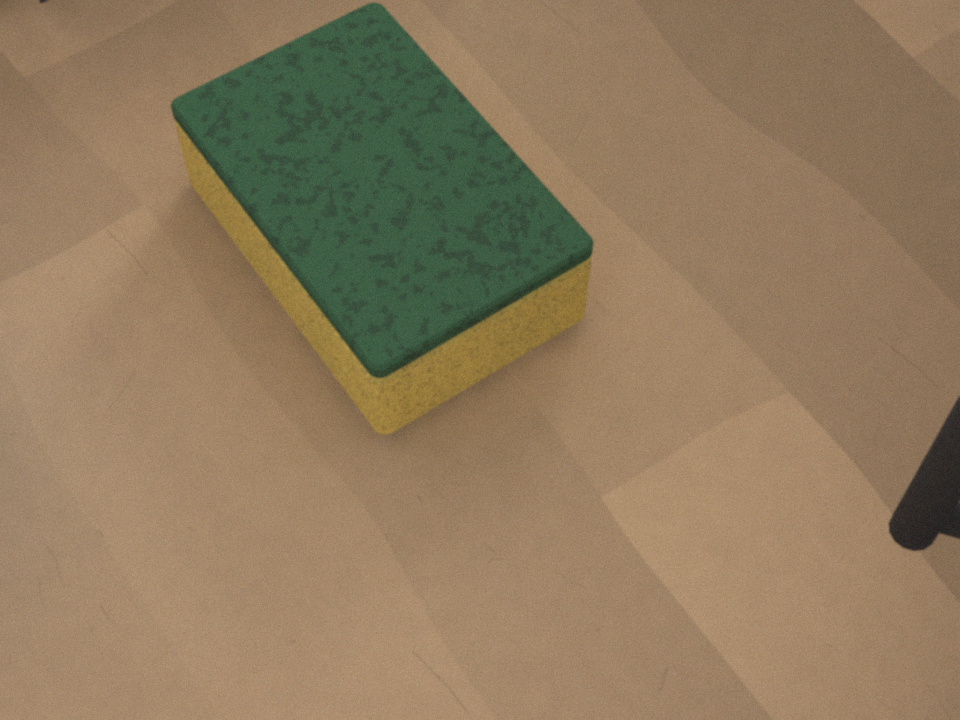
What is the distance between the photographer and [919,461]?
1.365 feet

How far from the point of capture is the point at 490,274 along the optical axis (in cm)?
40.2

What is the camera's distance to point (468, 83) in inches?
19.15

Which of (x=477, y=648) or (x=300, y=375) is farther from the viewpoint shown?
(x=300, y=375)

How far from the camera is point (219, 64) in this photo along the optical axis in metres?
0.490

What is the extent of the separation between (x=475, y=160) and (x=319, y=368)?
7.4 cm

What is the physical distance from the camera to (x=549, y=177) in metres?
0.467

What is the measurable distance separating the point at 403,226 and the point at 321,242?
0.074ft

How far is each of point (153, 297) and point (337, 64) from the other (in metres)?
0.087

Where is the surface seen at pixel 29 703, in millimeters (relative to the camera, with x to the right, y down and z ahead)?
(-113, 86, 379)

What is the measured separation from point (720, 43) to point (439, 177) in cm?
13.1

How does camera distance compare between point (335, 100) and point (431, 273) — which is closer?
point (431, 273)

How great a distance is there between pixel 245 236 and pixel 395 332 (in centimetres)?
6.8

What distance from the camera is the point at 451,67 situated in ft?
1.607

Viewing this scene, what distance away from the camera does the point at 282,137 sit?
1.397ft

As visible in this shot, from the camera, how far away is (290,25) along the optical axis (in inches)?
19.64

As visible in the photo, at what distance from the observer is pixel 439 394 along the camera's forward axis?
41.7cm

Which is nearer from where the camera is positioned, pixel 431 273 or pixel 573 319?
pixel 431 273

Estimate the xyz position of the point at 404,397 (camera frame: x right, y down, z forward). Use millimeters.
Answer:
(-20, 10, 406)

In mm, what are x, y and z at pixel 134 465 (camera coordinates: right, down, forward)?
(-95, 29, 414)

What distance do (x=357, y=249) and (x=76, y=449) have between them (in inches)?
3.79
